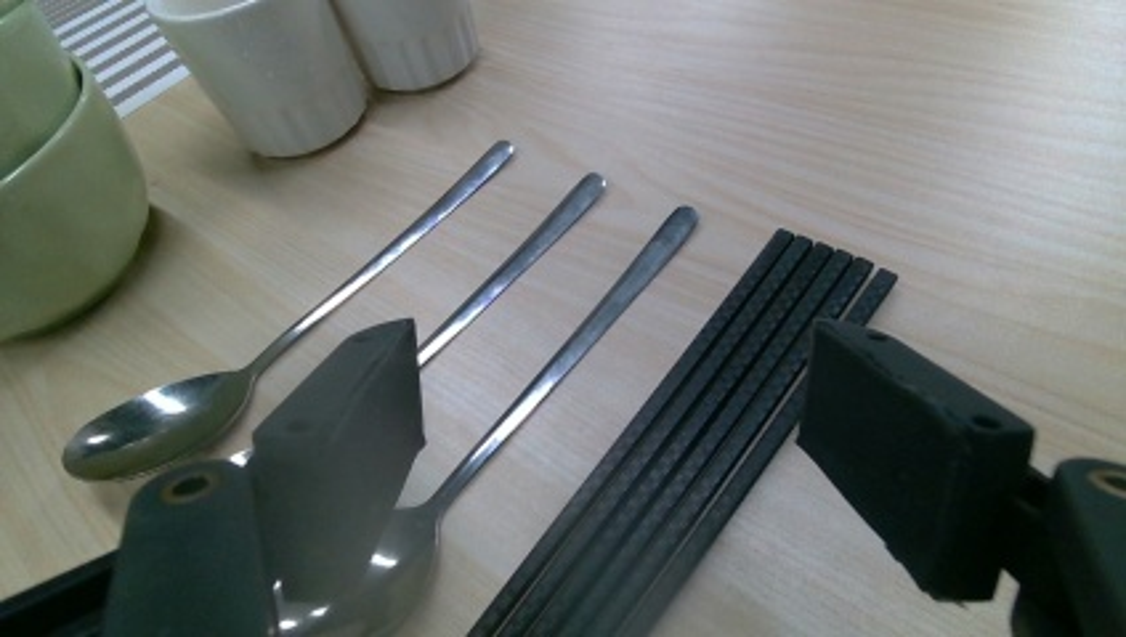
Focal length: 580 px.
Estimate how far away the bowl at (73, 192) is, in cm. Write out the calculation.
True span ~ 9.0 cm
Edges: (74, 59), (74, 314)
Span in pixels = 314 - 59 = 255 px
Distance from the camera = focal length * true span / span in pixels = 580 * 9.0 / 255 = 20.5 cm
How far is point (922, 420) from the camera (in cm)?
7.1
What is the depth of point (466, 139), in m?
0.253
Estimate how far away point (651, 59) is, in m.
0.270
